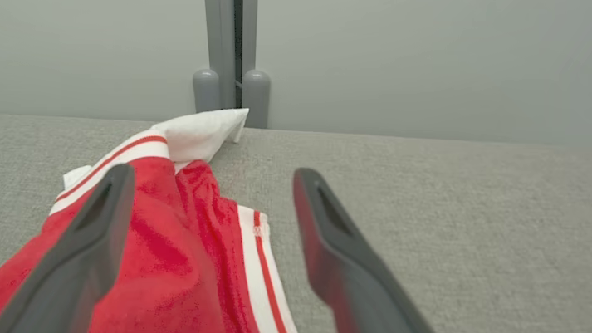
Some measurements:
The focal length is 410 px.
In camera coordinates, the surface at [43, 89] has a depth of 57.2 centimeters.
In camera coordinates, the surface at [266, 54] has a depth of 54.2 centimeters.
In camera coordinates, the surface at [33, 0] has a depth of 47.3 centimeters.
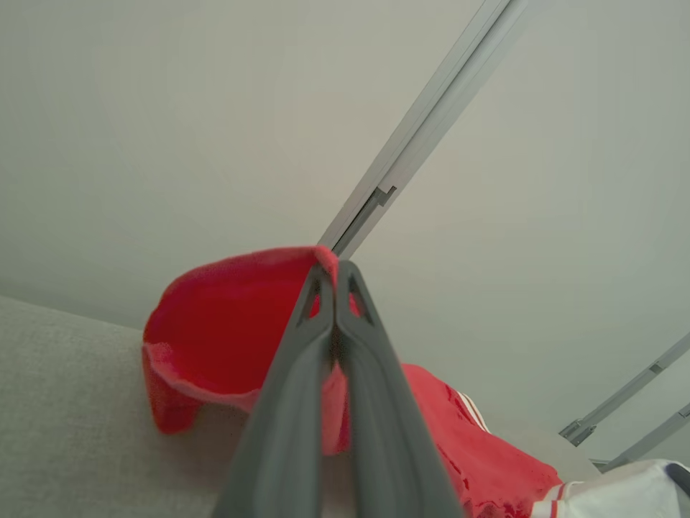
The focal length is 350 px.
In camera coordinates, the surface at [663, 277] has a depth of 77.0 centimeters.
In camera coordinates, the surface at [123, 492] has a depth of 17.2 centimeters.
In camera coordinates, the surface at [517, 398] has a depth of 88.9 centimeters.
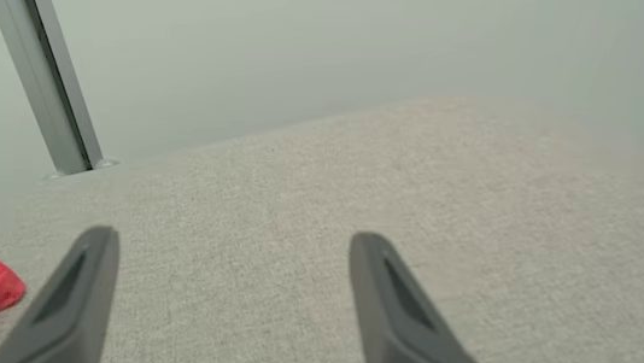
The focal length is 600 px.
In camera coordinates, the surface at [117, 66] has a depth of 69.9 centimeters.
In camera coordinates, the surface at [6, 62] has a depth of 66.3 centimeters.
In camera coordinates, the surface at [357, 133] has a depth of 45.1 centimeters.
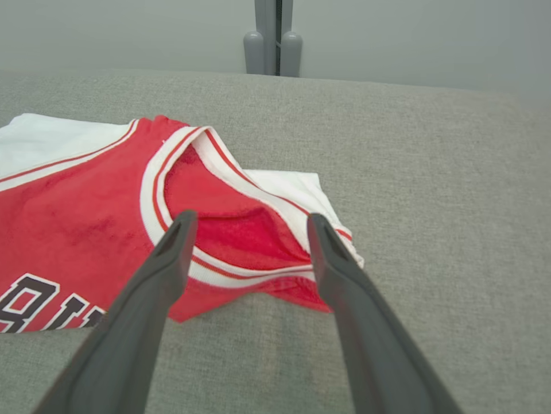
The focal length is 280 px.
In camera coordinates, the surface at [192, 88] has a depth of 27.9 centimeters.
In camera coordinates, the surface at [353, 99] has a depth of 27.1 centimeters.
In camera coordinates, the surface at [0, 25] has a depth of 52.6 centimeters.
